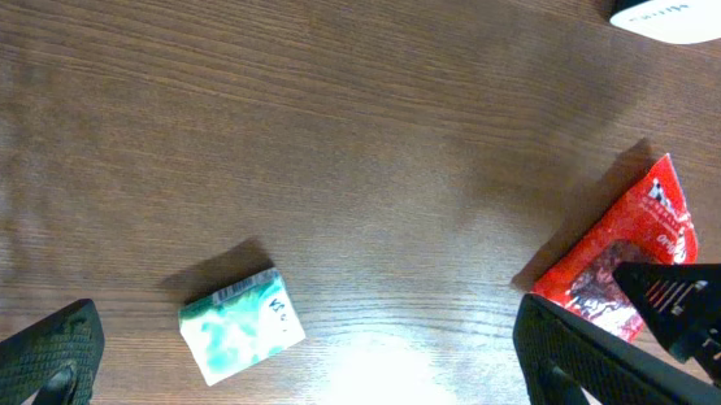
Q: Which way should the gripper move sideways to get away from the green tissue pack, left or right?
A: right
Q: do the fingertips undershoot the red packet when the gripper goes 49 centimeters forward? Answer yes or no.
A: no
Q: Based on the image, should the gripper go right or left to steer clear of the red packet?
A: left
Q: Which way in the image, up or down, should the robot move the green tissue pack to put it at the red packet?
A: up
